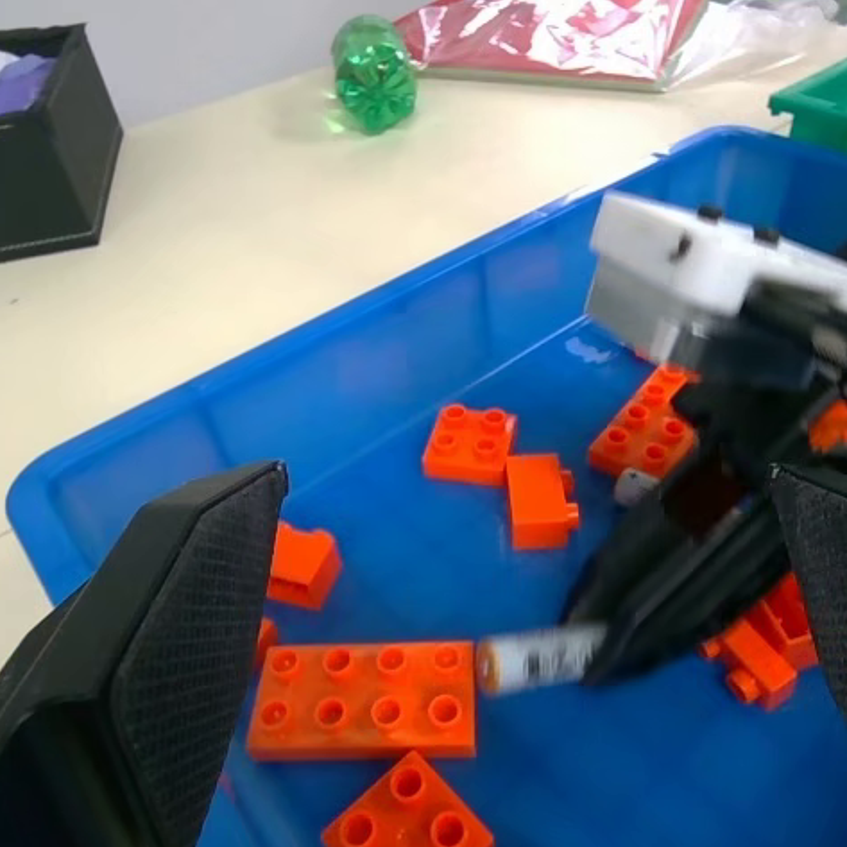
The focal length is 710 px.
Input: Find the true width of the orange toy brick at pixel 394,697.
Output: 1.2 inches.
Input: How much is the width of the battery at pixel 548,656?
Output: 0.5 inches.
Input: Say which is physically larger, the battery at pixel 548,656 or the orange toy brick at pixel 394,697.
Output: The orange toy brick.
Input: Report the depth value at the battery at pixel 548,656.
Output: 7.3 inches.
Input: Not the pixel distance, the real one: how far is the blue bin at pixel 649,767 from the orange toy brick at pixel 394,697?
Output: 2.7 inches.
